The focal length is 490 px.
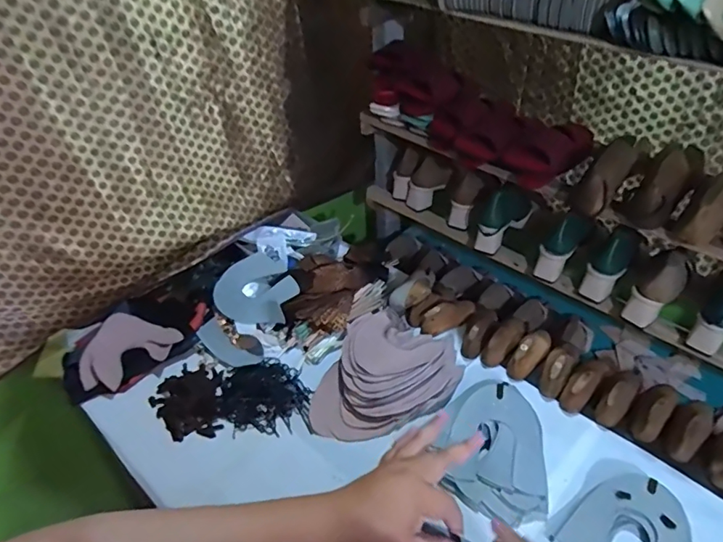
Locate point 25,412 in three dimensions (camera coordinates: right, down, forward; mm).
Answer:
(-690, 291, 1001)

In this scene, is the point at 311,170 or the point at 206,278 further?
the point at 311,170

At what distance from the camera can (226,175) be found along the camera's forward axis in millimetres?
1144

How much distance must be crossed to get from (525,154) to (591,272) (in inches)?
9.97

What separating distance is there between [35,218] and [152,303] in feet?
0.990

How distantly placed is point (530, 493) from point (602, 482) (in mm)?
112

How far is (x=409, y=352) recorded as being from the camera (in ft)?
3.063

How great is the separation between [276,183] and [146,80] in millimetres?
393

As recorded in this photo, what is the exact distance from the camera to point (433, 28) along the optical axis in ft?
4.172

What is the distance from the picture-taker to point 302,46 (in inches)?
43.88

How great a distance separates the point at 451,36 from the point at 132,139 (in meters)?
0.817

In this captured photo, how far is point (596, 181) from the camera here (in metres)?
0.784

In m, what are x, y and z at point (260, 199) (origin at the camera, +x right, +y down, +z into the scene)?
(-0.251, -0.180, 1.226)

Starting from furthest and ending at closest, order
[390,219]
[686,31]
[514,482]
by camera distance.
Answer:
1. [390,219]
2. [514,482]
3. [686,31]

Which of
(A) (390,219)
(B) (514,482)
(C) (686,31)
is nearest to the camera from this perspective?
(C) (686,31)

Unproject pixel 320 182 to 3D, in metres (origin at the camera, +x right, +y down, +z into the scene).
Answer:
(-0.117, -0.252, 1.396)

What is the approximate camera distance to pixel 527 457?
77.9 centimetres

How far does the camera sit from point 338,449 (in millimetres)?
838

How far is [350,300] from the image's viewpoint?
1.058 metres

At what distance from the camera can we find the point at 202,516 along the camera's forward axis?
16.89 inches

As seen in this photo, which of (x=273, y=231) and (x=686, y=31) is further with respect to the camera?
(x=273, y=231)

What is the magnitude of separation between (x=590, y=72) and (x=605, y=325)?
0.589 m
